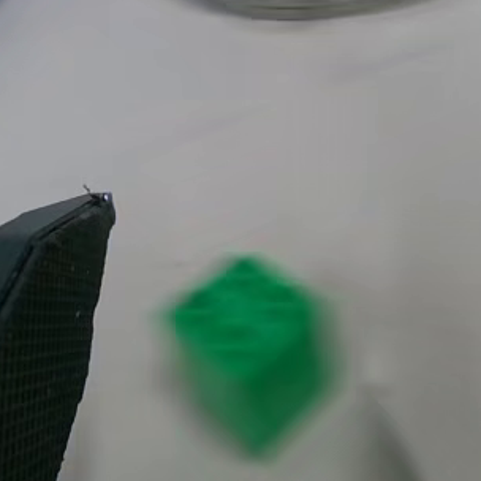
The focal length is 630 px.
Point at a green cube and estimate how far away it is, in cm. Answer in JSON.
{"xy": [249, 347], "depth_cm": 13.5}
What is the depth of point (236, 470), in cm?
14.5
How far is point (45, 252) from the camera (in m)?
0.07
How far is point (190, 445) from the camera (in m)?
0.15
